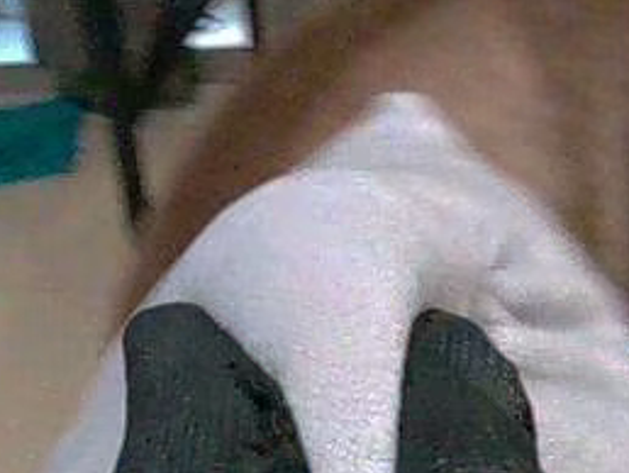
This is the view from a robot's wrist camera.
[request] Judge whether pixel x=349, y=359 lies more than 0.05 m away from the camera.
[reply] Yes
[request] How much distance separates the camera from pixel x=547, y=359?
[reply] 11.8 cm
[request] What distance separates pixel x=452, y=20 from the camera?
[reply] 56.8 cm
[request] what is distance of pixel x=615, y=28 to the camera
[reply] 56.9 cm
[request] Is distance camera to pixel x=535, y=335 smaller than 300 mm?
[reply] Yes
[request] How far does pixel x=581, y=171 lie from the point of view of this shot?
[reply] 57.1 cm
